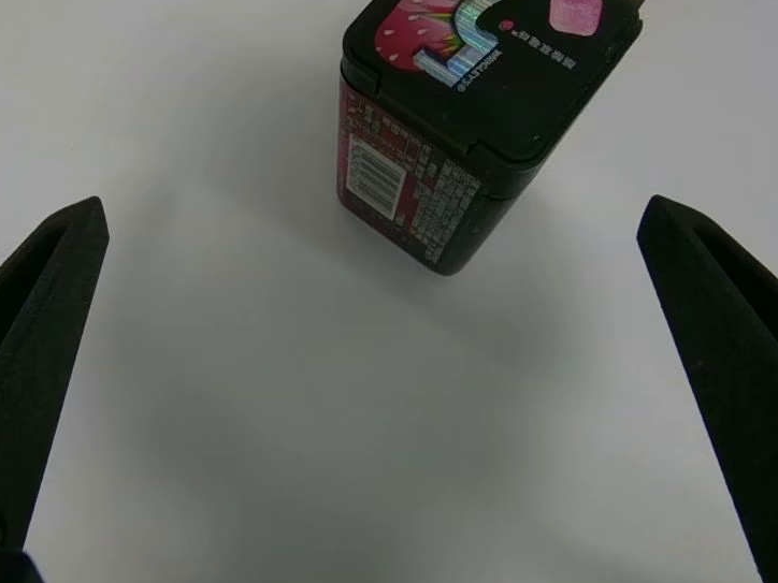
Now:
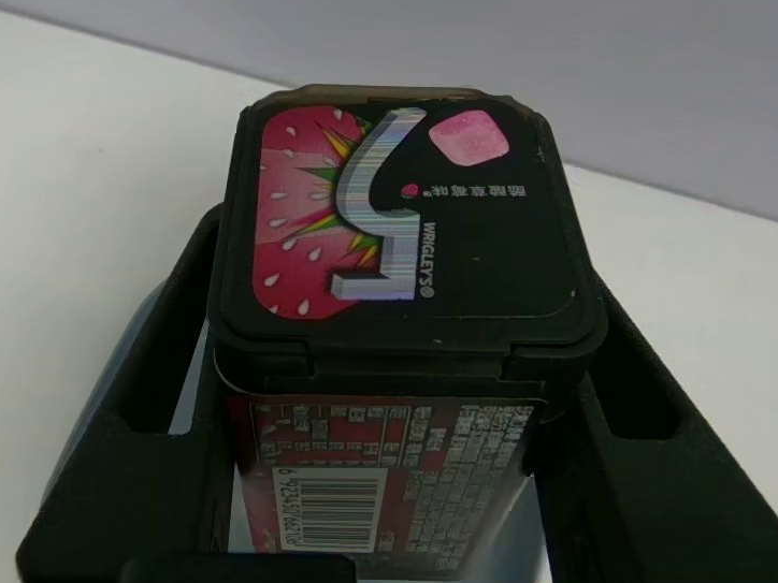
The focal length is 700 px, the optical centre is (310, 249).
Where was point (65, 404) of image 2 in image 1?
out of view
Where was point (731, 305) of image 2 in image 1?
out of view
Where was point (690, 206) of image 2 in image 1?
out of view
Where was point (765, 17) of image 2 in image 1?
out of view
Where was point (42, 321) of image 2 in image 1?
out of view
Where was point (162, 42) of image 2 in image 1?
out of view
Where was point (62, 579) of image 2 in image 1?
on the gripper
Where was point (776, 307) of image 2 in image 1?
out of view
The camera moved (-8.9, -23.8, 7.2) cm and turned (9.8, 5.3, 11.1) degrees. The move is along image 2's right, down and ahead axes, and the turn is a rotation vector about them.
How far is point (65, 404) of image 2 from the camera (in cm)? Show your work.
Same point in image 1: out of view, so can't triangulate
Depth ≈ 23.3 cm
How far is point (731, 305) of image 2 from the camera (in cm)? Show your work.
Same point in image 1: out of view, so can't triangulate
Depth ≈ 24.9 cm
